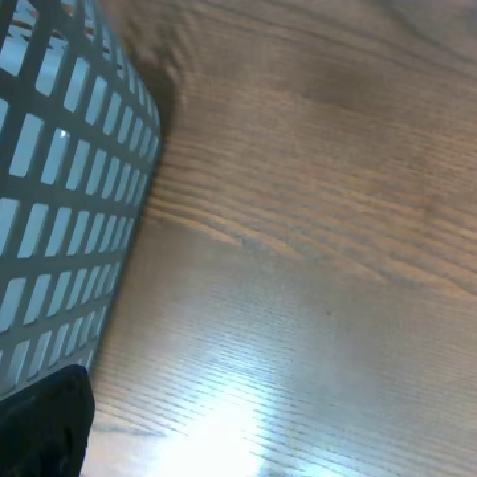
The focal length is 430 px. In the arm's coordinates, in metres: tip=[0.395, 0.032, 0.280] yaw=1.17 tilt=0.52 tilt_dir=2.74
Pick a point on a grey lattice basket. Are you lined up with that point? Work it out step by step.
Grey lattice basket: pixel (8, 194)
Spot straight below the gripper: (293, 298)
Error right in the picture ≈ -0.120 m
Error up in the picture ≈ 0.058 m
Picture right, in the arm's axes = (cos(yaw), sin(yaw)) = (cos(1.17), sin(1.17)) = (0.390, 0.921)
Picture up, in the arm's axes = (-sin(yaw), cos(yaw)) = (-0.921, 0.390)
Move = error right × picture right + error up × picture up = -0.120 × (0.390, 0.921) + 0.058 × (-0.921, 0.390) = (-0.100, -0.088) m
Goal = tip + move = (0.395, 0.032) + (-0.100, -0.088) = (0.295, -0.056) m
Length of the move = √((-0.100)² + (-0.088)²) = 0.133 m
Lined up (within 0.02 m)? 0.133 ≥ 0.02, so no
